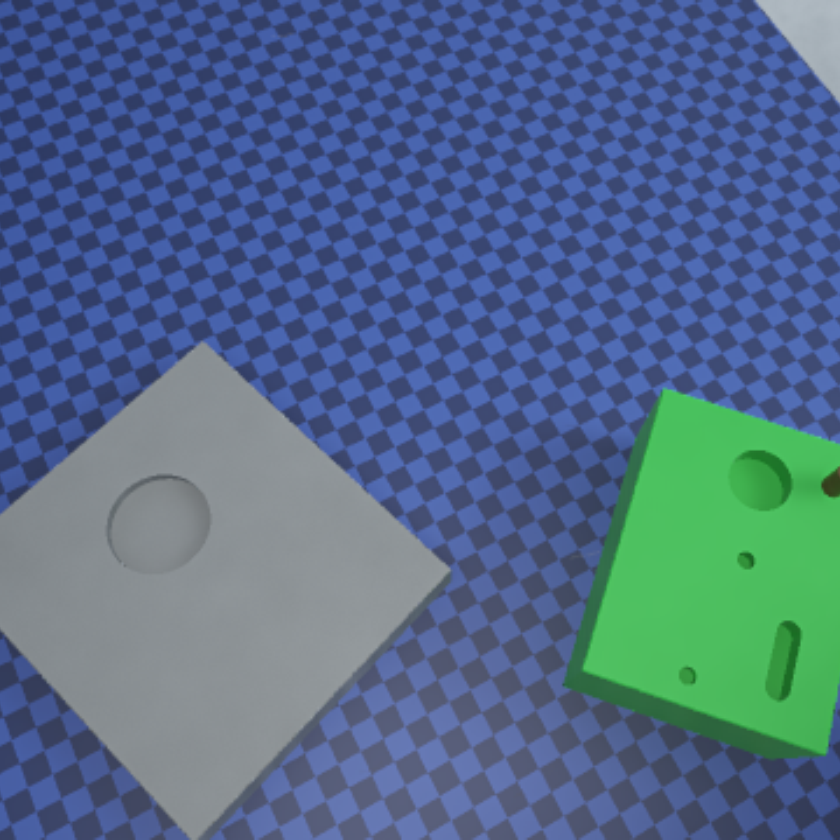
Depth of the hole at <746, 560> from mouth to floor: 5 mm
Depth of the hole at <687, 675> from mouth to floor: 4 mm
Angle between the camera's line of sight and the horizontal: 69°
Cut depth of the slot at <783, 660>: 9 mm
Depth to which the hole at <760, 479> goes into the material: 9 mm
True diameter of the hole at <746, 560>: 6 mm
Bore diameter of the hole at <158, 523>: 36 mm
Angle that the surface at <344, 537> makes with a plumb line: 90°
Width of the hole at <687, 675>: 6 mm
